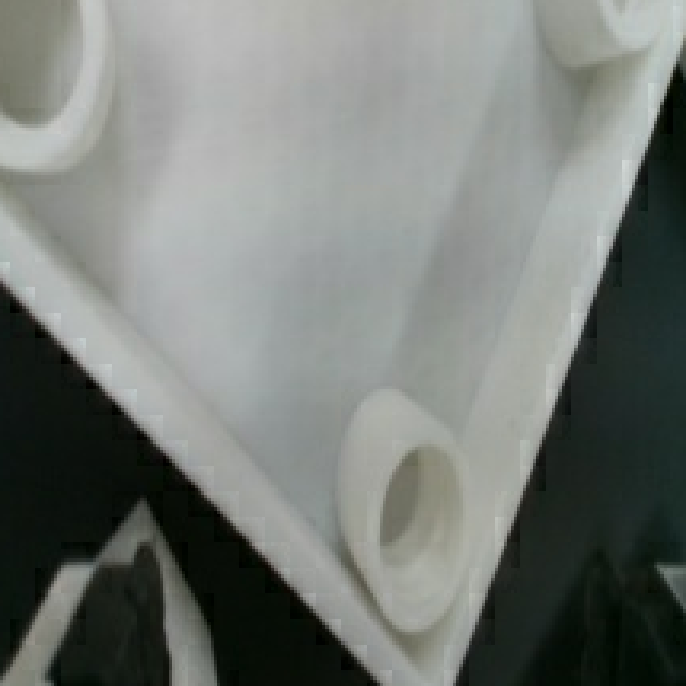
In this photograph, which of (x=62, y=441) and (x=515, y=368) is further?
(x=515, y=368)

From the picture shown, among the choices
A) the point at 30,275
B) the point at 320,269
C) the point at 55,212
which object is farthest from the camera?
the point at 320,269

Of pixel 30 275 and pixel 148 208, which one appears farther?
pixel 148 208

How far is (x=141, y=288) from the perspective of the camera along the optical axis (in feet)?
0.44

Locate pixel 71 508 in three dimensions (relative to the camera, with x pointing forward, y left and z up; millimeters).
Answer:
(134, 71, -25)

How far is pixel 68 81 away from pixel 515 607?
6.81 inches

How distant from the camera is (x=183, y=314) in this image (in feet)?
0.46

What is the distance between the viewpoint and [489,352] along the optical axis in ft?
0.57

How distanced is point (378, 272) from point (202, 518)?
0.07 meters

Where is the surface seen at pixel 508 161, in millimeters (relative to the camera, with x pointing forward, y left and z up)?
(171, -56, 35)

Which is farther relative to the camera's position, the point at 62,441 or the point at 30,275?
the point at 62,441

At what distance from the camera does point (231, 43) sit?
13.8cm

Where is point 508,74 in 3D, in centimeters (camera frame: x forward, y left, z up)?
(16.8, -5.6, 5.1)

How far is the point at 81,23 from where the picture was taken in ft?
0.41

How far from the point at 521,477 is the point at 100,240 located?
0.12 metres

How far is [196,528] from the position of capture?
146 mm

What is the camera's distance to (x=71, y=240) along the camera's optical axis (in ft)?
0.42

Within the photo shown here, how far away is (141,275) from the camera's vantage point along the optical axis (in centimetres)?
13.5

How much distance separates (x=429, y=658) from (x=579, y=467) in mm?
85

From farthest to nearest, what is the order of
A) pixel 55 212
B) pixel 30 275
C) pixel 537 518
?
1. pixel 537 518
2. pixel 55 212
3. pixel 30 275

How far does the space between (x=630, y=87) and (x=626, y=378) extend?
0.07m

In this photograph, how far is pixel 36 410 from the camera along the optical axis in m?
0.13

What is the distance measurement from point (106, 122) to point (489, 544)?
12.3 cm
